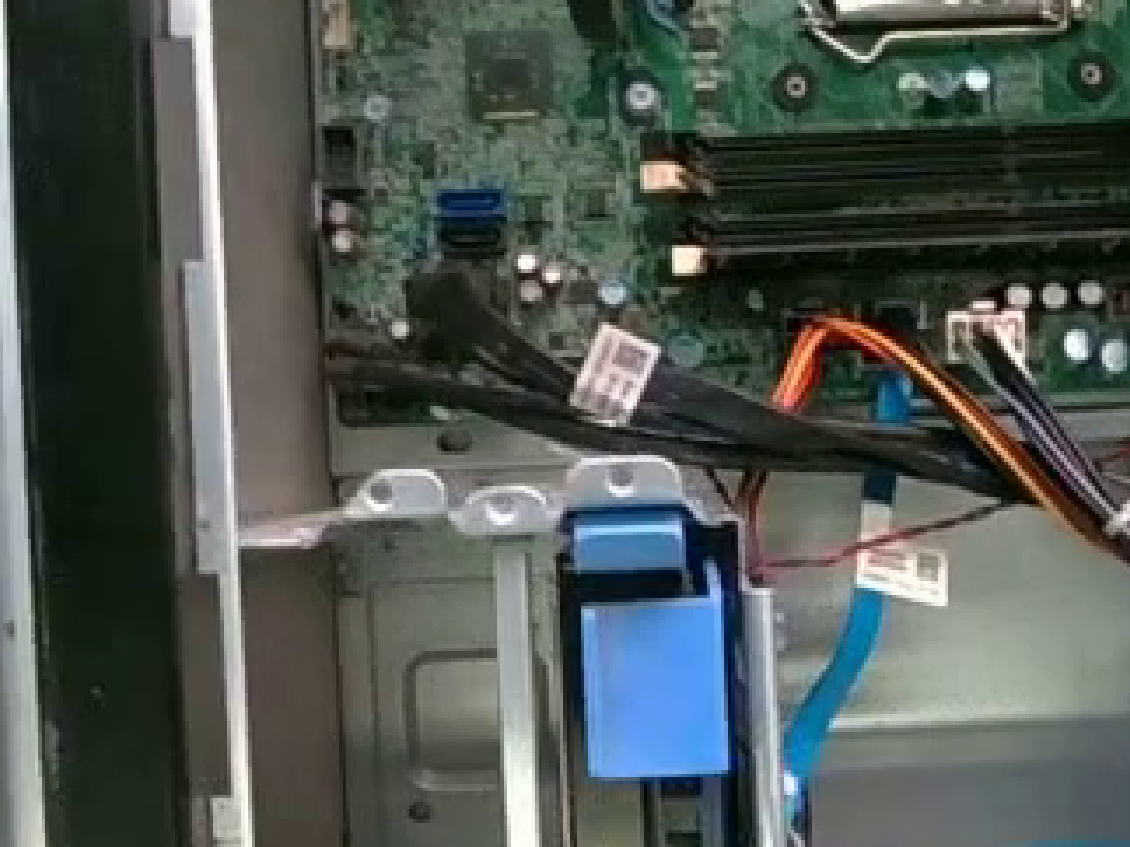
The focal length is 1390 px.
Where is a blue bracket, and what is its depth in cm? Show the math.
Location: (659, 652)
Endpoints: (642, 508), (661, 774)
Apparent size = √((661 - 642)² + (774 - 508)²) = 267 px
Physical size ≈ 4.0 cm
Distance from the camera = focal length × physical size / apparent size = 1390 × 4.0 / 267 = 20.8 cm
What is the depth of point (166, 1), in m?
0.20
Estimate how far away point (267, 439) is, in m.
0.29
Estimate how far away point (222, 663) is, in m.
0.20
